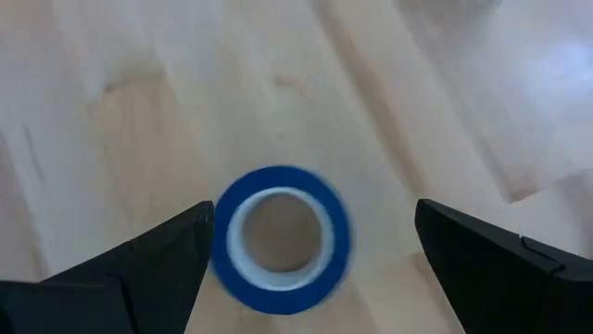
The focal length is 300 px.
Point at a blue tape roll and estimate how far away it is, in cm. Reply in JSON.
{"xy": [289, 301], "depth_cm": 12.3}
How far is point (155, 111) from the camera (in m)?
0.16
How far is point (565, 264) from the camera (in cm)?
6.2
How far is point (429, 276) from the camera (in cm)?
14.6
